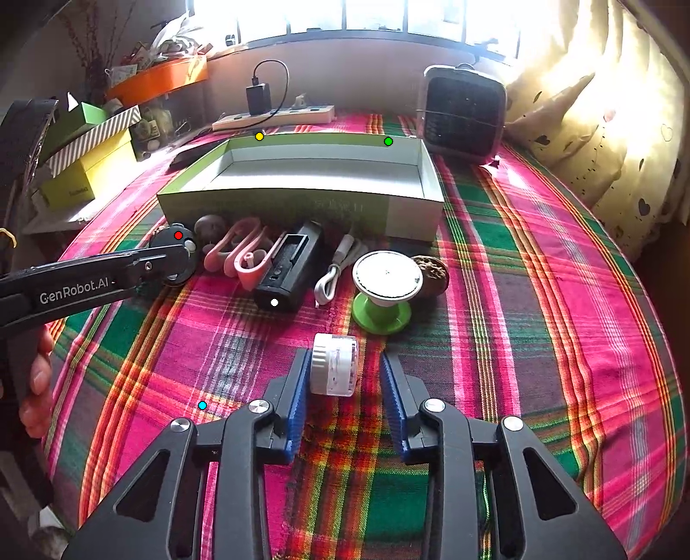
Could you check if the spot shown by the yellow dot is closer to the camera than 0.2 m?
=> no
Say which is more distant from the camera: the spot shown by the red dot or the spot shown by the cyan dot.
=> the spot shown by the red dot
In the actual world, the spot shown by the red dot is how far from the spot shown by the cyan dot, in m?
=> 0.123 m
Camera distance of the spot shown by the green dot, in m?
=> 0.262 m
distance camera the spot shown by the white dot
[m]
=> 0.141 m
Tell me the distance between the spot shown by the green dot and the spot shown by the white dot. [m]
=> 0.229 m
